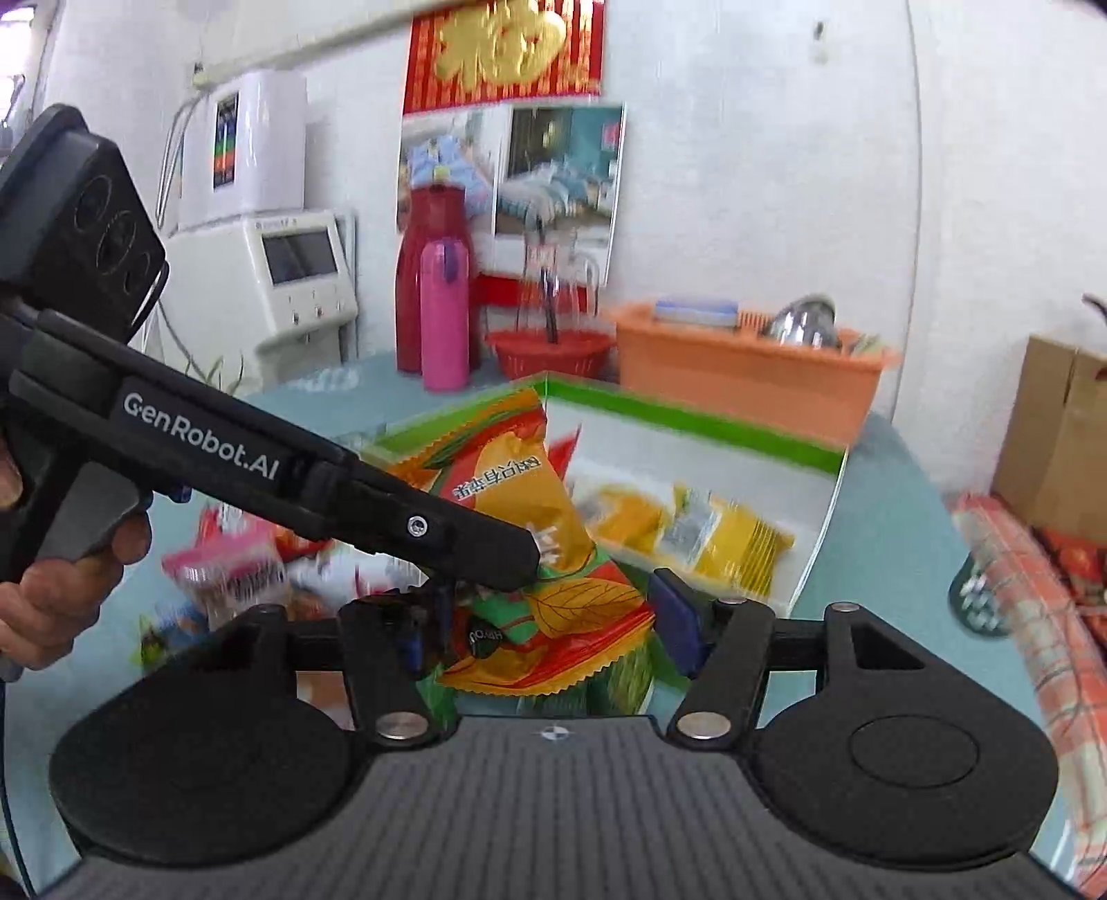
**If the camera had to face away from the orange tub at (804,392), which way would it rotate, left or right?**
left

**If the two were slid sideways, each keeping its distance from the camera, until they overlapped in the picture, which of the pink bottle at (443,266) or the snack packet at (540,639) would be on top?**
the snack packet

